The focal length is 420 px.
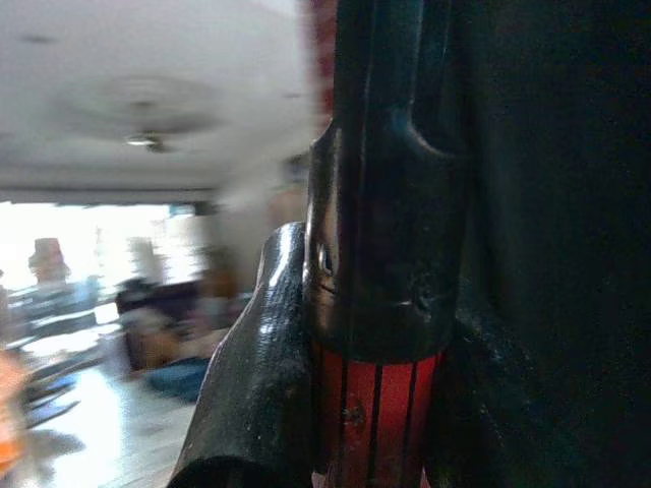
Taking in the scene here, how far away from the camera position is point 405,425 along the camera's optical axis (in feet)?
0.21

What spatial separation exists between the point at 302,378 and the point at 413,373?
0.02m

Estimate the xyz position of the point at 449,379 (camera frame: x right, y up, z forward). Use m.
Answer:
(0.018, -0.020, 0.060)

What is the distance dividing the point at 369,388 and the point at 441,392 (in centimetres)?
1.1

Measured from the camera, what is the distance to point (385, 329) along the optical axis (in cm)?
5.7

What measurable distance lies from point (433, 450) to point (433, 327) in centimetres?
2.0

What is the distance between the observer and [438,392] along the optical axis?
0.06 m

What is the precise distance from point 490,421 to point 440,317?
15 millimetres

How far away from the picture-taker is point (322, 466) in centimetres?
6.8

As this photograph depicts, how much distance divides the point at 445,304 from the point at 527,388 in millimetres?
16

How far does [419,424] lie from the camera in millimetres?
63

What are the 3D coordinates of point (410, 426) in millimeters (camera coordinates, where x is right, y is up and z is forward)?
(13, -28, 63)

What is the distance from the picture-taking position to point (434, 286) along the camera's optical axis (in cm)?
5.7

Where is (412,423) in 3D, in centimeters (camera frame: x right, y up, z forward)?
(1.3, -2.7, 6.3)

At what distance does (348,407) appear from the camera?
62mm

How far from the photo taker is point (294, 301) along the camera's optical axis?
0.07 meters

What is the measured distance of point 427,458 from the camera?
2.57 inches
